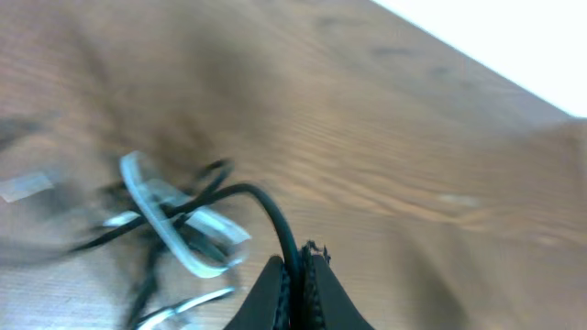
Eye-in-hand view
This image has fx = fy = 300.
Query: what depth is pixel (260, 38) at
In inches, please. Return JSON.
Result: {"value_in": 14.5}
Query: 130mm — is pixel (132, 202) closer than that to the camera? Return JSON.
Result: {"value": false}
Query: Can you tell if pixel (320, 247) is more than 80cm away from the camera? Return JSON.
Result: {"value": false}
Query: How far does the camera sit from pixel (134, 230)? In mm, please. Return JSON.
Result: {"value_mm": 269}
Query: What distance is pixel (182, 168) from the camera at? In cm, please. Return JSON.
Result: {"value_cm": 29.9}
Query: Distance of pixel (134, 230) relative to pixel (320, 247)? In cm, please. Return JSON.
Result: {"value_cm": 19.9}
